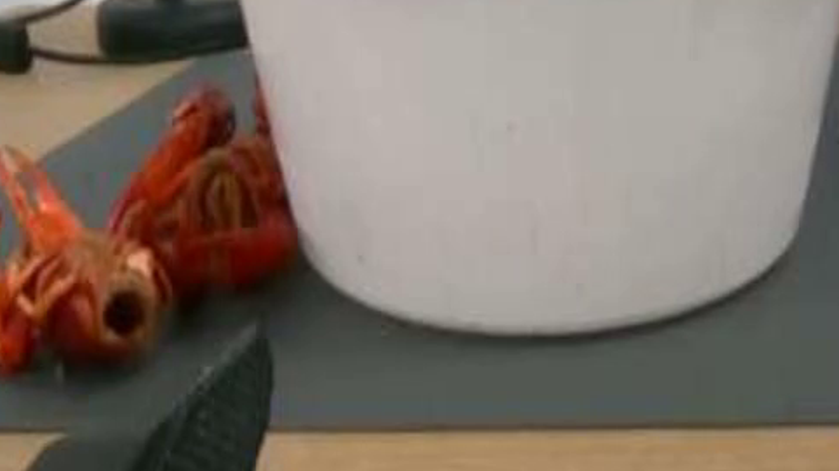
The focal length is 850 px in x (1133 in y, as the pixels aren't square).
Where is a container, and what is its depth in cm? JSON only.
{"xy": [545, 79], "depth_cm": 21.1}
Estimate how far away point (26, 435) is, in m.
0.221
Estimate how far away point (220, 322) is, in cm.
26.1
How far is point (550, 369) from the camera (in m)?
0.235
